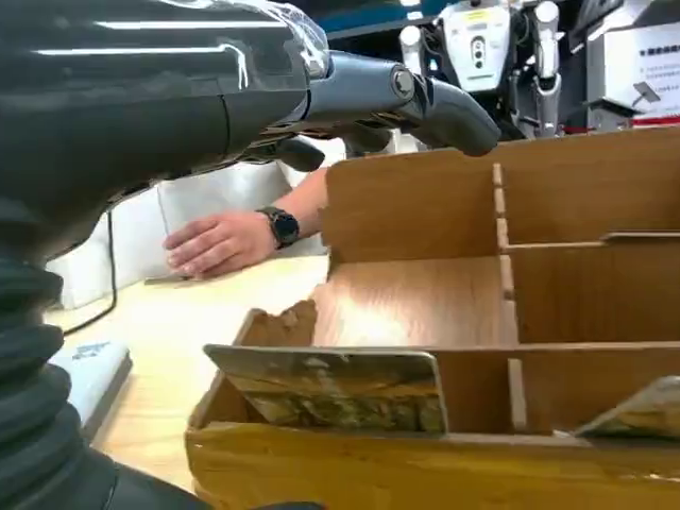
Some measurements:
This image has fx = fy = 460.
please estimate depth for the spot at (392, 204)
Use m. About 0.273 metres.
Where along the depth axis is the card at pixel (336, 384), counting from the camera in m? 0.111 metres from the camera.
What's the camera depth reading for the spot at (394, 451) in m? Estimated at 0.124 metres.
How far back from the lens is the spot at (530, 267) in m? Maybe 0.178 metres.
